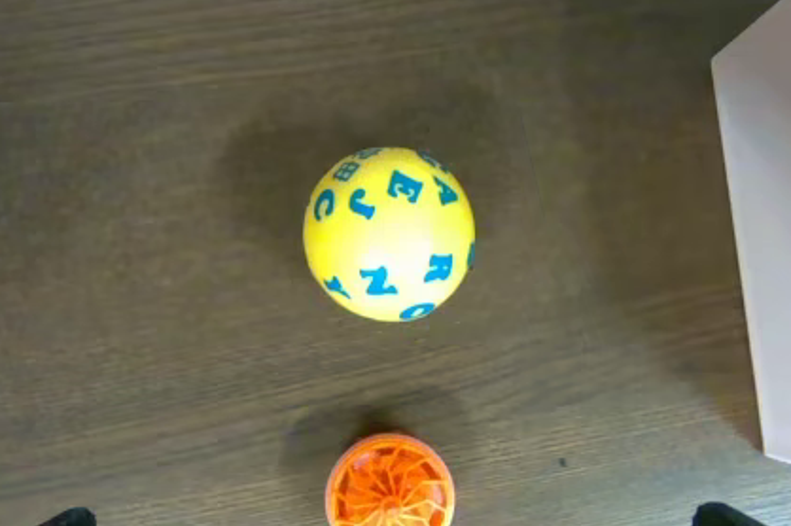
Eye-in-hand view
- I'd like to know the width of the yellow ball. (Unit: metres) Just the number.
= 0.062
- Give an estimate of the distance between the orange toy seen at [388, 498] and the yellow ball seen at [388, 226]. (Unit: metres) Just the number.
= 0.106
